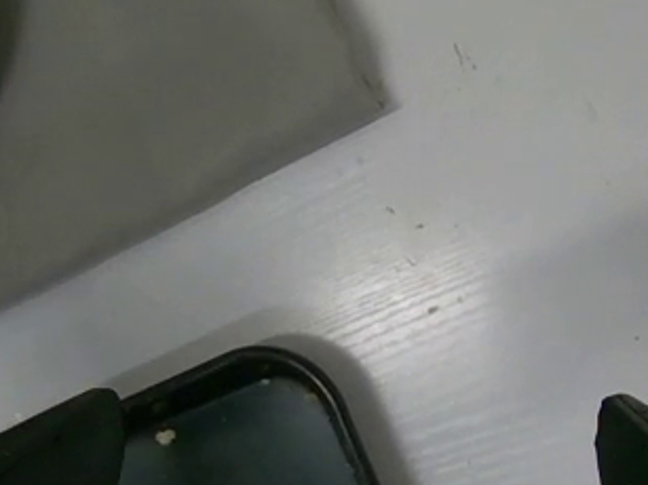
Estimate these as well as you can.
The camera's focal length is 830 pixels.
Operator: Is distance camera to point x=241, y=355 smaller than 24 centimetres? Answer yes or no.
Robot: no
Operator: From the camera's point of view, is point x=442, y=435 more than 10 centimetres away? Answer yes or no.
Robot: yes
Operator: Depth estimate for point x=13, y=104, please. Measure in cm. Leave out the unit.
Robot: 38.8
Operator: Tell me how far into the scene point x=454, y=420 sits, measured from the camera. Measure in cm. Leave out the unit.
Robot: 33.1
Operator: Depth to point x=524, y=161, please. Measure in cm. Leave out the unit.
Robot: 32.0
Operator: What is the depth value of point x=330, y=32 (cm)? Leave out the unit.
Robot: 33.5
Operator: distance camera point x=45, y=209
Measure in cm. Leave out the unit.
Robot: 38.3
